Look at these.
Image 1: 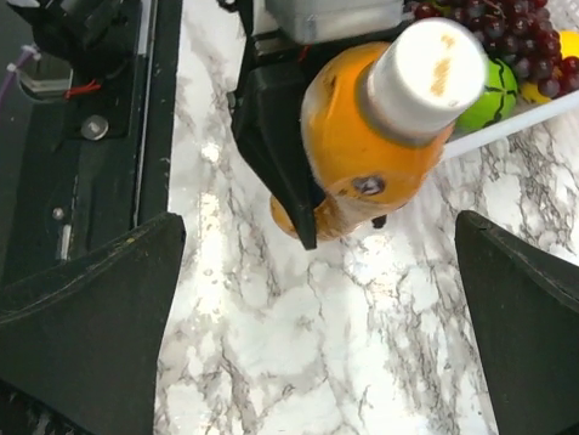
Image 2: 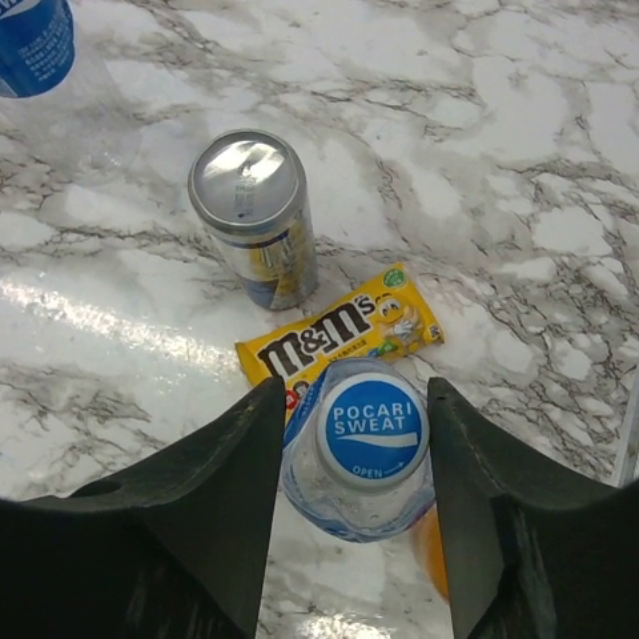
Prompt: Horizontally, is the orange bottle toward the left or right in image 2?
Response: right

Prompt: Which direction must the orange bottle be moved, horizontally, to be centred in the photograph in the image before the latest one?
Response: left

